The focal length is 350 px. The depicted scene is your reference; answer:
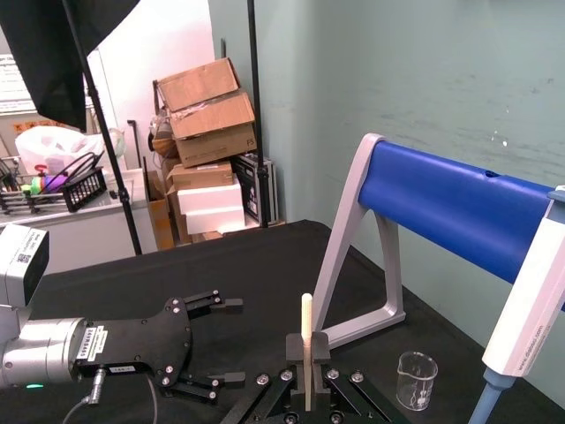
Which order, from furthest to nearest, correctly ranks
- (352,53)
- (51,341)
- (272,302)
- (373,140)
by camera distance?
1. (352,53)
2. (272,302)
3. (373,140)
4. (51,341)

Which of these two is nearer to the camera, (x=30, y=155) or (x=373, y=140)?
(x=373, y=140)

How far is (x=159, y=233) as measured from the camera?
215.2 cm

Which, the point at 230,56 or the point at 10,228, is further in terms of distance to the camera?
the point at 230,56

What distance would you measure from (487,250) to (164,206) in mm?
2048

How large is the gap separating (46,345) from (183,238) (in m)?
1.93

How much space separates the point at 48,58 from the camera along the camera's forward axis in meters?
0.88

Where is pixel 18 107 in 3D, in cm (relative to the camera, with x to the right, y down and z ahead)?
(-170.7, -70.5, 220.1)

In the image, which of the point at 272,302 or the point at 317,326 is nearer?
the point at 317,326

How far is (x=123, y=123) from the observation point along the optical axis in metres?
2.34

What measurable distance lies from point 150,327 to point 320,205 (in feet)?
3.64

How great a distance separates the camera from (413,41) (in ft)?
2.61

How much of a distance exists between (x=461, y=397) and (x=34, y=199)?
1210 millimetres

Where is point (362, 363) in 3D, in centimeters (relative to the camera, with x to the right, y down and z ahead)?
(9.6, 18.4, 43.6)

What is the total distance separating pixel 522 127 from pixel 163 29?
89.50 inches

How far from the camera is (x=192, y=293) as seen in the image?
1.889 feet

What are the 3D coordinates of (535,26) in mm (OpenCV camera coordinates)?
(408, -313, 565)

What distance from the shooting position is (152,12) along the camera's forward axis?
7.112 ft

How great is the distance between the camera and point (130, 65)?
2.23m

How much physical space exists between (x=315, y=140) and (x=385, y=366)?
3.317 ft

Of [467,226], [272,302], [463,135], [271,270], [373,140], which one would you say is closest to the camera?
[467,226]

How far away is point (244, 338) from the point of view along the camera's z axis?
480mm

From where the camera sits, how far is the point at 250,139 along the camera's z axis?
1.78 meters
